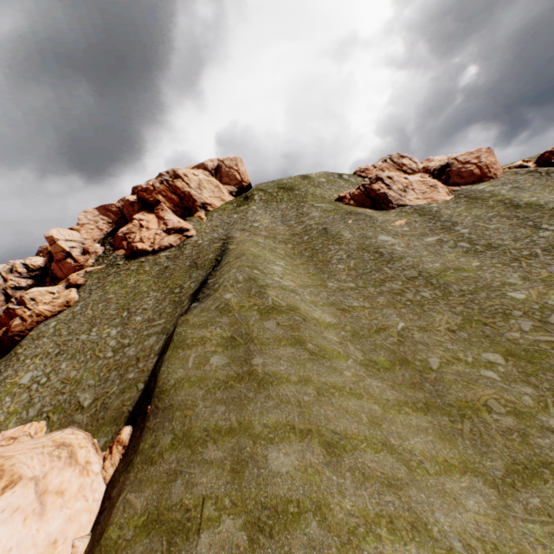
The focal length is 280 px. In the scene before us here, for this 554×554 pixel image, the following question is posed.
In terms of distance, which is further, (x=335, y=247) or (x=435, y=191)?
(x=435, y=191)

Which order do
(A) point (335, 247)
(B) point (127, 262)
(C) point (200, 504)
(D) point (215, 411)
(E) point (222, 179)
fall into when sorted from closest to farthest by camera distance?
1. (C) point (200, 504)
2. (D) point (215, 411)
3. (A) point (335, 247)
4. (B) point (127, 262)
5. (E) point (222, 179)

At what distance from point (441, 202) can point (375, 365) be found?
33.0m

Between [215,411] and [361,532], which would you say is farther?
[215,411]

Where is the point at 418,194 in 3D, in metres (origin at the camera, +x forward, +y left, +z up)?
(44.47, -22.72, 13.27)

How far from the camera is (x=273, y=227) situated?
150 feet

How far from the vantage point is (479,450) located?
1270 cm

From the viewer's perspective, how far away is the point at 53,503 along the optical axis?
12.4 m

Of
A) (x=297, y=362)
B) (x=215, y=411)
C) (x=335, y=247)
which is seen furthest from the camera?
(x=335, y=247)

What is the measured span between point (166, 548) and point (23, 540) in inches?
239

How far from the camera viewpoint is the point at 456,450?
12742 millimetres

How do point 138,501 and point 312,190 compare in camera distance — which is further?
point 312,190

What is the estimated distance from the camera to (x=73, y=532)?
12.2 m

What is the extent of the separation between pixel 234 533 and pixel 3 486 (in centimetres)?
1010

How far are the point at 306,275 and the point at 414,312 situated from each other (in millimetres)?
11353

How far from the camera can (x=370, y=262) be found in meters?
29.6

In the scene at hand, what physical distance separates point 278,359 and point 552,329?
694 inches

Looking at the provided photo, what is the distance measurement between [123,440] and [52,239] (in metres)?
49.8

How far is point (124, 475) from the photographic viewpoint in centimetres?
1373

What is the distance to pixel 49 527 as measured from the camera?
460 inches

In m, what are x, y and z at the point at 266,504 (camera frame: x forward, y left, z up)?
(10.30, 0.40, -8.45)

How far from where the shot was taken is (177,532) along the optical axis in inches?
398

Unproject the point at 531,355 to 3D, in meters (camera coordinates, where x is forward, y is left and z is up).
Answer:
(16.61, -15.23, -4.70)
